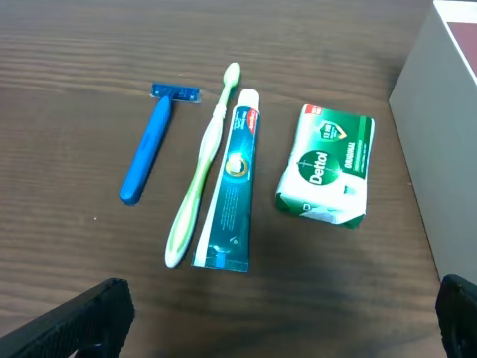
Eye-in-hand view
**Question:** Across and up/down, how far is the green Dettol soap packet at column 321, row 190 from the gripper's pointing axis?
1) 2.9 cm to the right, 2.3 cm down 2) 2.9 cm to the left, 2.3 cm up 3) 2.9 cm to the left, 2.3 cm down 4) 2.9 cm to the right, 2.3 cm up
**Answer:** 1) 2.9 cm to the right, 2.3 cm down

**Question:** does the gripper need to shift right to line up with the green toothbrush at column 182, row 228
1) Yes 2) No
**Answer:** 2) No

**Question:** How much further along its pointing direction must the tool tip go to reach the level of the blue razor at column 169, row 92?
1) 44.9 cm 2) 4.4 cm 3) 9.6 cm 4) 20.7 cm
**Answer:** 4) 20.7 cm

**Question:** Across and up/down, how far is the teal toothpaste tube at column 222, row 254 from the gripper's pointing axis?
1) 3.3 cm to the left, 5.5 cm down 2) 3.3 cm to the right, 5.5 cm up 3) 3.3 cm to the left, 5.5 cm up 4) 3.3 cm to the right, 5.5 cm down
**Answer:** 1) 3.3 cm to the left, 5.5 cm down

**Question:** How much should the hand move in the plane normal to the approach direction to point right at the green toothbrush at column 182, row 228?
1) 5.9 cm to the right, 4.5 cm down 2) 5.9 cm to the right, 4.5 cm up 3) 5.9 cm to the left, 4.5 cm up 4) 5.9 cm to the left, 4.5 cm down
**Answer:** 4) 5.9 cm to the left, 4.5 cm down

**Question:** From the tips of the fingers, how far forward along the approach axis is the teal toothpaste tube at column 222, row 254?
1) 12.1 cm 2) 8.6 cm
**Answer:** 2) 8.6 cm

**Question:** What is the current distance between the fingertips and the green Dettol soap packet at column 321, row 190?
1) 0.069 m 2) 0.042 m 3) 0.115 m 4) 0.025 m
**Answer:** 3) 0.115 m

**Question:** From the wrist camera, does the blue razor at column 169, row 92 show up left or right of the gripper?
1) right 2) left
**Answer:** 2) left

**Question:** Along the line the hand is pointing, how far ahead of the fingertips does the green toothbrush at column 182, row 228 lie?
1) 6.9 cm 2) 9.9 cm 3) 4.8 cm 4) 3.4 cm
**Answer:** 2) 9.9 cm

